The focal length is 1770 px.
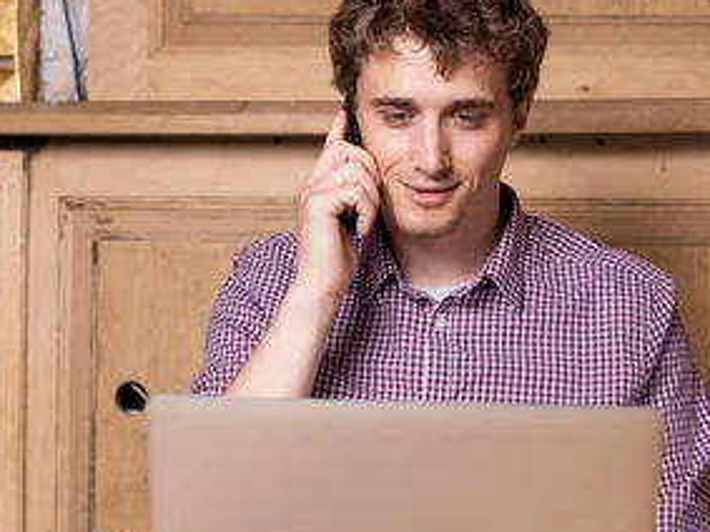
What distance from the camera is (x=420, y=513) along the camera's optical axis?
148 cm

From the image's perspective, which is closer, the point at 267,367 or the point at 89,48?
the point at 267,367

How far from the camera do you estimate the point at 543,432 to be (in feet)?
4.86

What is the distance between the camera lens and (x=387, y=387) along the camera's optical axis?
2244mm

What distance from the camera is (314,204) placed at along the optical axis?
85.1 inches

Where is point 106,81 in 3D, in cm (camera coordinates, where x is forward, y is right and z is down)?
(281, -40, -30)

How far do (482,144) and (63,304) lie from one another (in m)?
0.79

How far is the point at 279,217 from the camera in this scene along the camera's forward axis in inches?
105

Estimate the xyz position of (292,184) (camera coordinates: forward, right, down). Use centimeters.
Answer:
(267, -9, -12)

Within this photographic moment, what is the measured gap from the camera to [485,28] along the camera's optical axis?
224 centimetres

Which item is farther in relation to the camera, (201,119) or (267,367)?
(201,119)

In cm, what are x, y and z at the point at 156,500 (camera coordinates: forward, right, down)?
(151, -17, 20)

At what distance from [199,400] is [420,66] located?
0.84m

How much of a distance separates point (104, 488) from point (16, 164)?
1.69 feet

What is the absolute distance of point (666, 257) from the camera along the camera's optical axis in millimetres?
2631

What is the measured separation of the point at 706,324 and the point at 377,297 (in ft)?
1.96

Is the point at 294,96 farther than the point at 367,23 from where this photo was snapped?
Yes

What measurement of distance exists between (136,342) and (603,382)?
793mm

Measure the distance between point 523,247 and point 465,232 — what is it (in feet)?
0.27

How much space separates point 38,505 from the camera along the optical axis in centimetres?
269

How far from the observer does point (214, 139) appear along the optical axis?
105 inches
